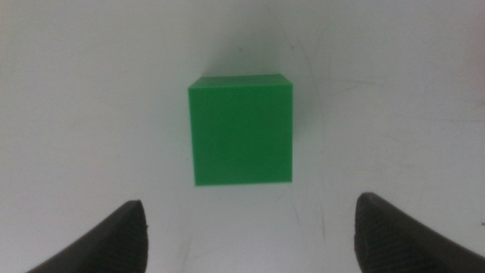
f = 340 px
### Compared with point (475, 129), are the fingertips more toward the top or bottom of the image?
Bottom

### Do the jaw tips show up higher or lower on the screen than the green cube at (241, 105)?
Lower

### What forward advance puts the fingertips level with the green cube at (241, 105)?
52 mm

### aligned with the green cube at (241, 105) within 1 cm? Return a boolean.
False

